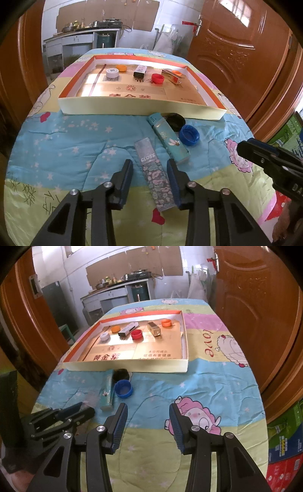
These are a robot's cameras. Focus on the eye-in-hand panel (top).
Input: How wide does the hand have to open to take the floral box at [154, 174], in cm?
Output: 2.2 centimeters
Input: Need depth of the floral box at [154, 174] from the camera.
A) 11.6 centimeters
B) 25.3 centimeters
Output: A)
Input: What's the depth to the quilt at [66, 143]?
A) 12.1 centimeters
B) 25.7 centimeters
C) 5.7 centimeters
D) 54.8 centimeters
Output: A)
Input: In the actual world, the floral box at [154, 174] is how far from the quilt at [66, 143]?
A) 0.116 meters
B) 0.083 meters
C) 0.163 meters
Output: A)
